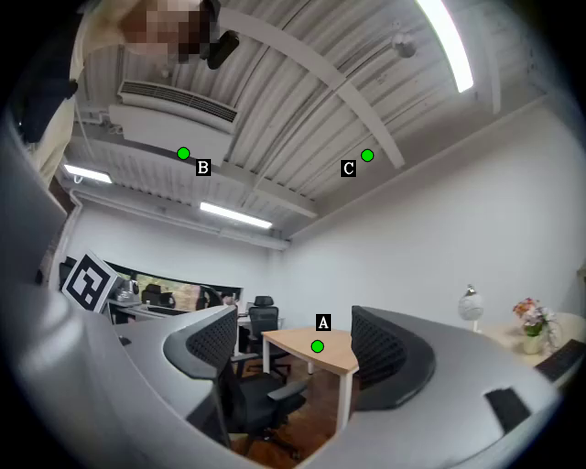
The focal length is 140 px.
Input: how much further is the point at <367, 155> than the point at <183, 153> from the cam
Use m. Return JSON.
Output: {"answer_m": 0.48}
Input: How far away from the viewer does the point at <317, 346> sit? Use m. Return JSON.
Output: {"answer_m": 1.02}
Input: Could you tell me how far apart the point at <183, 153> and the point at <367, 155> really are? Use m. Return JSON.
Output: {"answer_m": 2.39}
